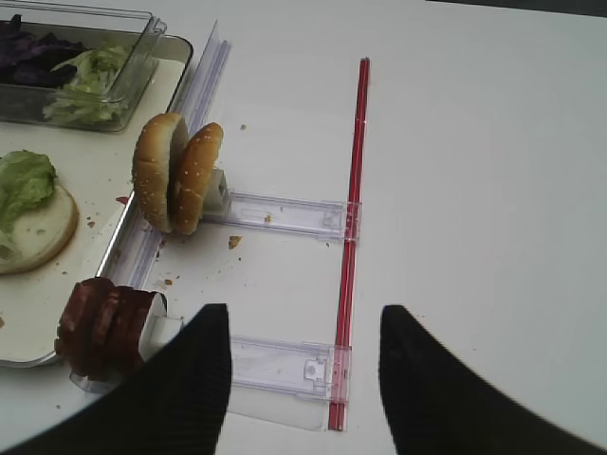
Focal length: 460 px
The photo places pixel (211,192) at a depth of 37 centimeters.
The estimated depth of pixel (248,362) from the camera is 9 centimeters.
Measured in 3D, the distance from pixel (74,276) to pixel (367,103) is 33 centimeters.
